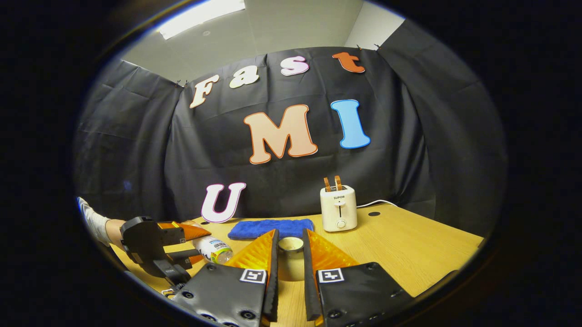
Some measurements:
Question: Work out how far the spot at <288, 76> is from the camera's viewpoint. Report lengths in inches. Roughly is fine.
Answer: about 35 in

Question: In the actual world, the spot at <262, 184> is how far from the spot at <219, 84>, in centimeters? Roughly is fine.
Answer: about 103 cm

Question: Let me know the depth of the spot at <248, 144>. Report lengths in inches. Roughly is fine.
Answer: about 33 in

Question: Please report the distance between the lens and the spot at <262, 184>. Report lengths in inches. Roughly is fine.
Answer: about 32 in

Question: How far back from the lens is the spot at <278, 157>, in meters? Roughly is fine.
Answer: about 0.79 m

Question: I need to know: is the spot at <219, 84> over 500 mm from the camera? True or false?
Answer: true

